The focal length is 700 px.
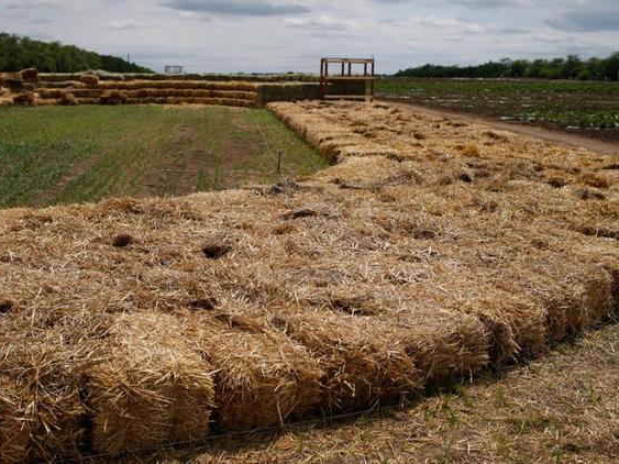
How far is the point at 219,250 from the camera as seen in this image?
23.2 feet

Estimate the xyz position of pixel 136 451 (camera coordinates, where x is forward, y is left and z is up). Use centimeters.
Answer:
(450, 112, -142)

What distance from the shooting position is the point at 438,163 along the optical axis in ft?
44.4

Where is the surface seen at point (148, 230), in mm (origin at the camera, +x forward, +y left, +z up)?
(7533, 1739, 18)

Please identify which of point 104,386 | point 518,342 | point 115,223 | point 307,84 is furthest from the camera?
point 307,84

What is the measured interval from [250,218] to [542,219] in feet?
12.8

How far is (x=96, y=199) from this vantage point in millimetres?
12304

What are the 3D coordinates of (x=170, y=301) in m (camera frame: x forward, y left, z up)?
(5.75, 1.14, -0.58)

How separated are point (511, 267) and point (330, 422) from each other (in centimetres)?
303

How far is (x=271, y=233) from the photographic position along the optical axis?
7824 millimetres

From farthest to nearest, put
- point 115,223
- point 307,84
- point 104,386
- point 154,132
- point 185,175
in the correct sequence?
point 307,84, point 154,132, point 185,175, point 115,223, point 104,386

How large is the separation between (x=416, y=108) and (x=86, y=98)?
1857 cm

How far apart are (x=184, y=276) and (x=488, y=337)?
2.65 m

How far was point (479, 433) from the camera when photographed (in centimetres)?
506

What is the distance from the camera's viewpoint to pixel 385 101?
47.1 meters

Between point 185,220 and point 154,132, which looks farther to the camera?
point 154,132

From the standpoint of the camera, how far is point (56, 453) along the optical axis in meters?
4.34

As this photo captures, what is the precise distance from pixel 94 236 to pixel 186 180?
752cm

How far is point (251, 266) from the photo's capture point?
257 inches

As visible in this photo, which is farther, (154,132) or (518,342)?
(154,132)

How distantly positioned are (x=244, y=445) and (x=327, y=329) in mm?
1119

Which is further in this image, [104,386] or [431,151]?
[431,151]

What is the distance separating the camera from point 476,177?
12.2 meters
